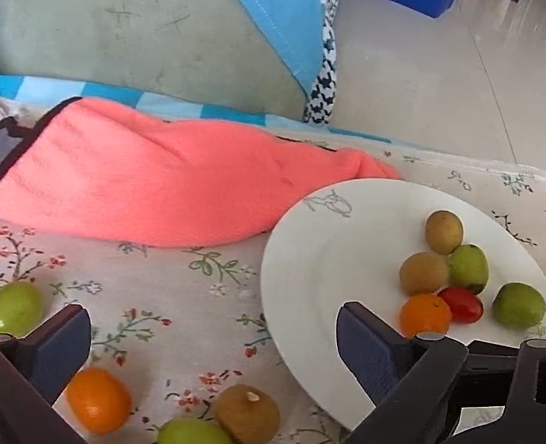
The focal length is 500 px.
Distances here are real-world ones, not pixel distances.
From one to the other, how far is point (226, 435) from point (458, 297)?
161 millimetres

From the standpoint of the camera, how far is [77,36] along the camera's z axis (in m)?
0.418

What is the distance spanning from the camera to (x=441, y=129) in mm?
1113

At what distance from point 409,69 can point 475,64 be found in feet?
0.984

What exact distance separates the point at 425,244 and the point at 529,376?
26.8cm

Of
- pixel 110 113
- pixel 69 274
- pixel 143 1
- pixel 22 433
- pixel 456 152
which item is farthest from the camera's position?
pixel 456 152

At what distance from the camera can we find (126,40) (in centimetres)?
41.7

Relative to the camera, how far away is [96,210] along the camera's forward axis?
0.974ft

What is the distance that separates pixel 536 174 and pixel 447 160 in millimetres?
100

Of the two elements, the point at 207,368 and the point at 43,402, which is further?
the point at 207,368

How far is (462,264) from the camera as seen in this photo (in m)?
0.307

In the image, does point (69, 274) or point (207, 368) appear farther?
point (69, 274)

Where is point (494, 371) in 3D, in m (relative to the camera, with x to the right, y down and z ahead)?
(0.045, 0.030, 0.091)

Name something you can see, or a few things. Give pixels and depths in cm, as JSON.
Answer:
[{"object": "small orange mandarin", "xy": [98, 399], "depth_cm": 20.5}, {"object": "green oval fruit", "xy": [12, 308], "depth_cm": 23.0}, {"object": "crumpled coral-pink fleece blanket", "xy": [147, 184], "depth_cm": 30.9}, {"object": "pale stem scar", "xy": [252, 396], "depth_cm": 22.3}]

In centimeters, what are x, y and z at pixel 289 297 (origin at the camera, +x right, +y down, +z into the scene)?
(1.0, 4.3, 28.2)

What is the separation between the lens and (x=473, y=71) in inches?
54.84

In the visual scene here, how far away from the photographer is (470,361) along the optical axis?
0.316 feet

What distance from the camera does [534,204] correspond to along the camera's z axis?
41.0 centimetres
